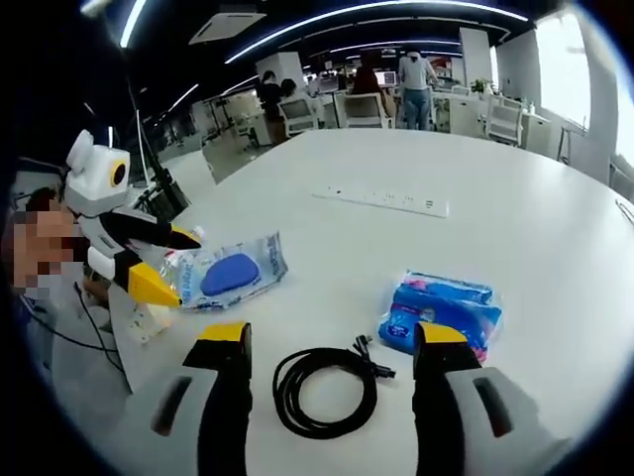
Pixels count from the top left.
Prompt: how far is it the surface at (x=424, y=261) to the surface at (x=264, y=388)
In inches, please.
Response: 11

Prompt: How far back is the surface at (x=243, y=212) relative to the surface at (x=494, y=303), as seen by the camera in inches?
Response: 11

Prompt: What distance separates the surface at (x=424, y=261) from the camera in inches?
Response: 11

Prompt: What is the direct line distance between the surface at (x=435, y=340) and the surface at (x=320, y=109) in inches?
Response: 130

Prompt: Camera-wise, the surface at (x=264, y=388) or the surface at (x=234, y=178), which is closer?
Response: surface at (x=264, y=388)

Prompt: The surface at (x=320, y=109) and the surface at (x=435, y=340): which is further from the camera?
Response: surface at (x=320, y=109)

Prompt: Tell me how far it is between the surface at (x=243, y=212) and the surface at (x=494, y=303). In inches, please.
Response: 21

